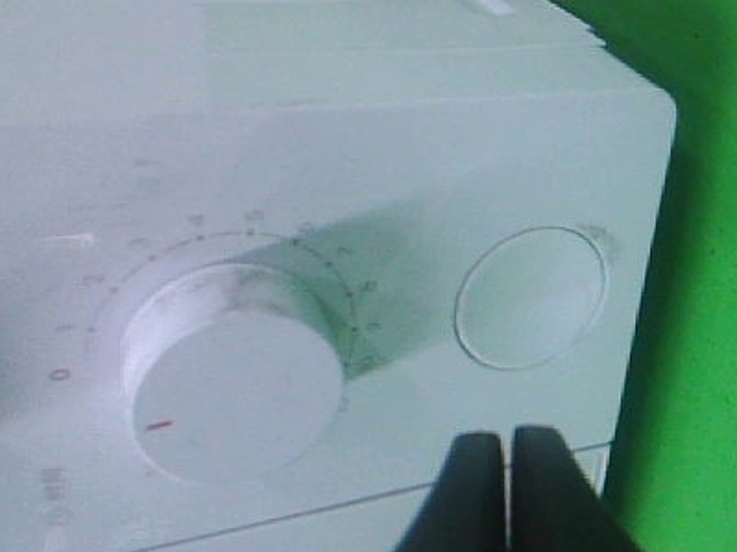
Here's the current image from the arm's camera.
### Is the round button @ 532,298 more than 3 inches in width?
nope

### Find the depth of the round button @ 532,298.
7.5 inches

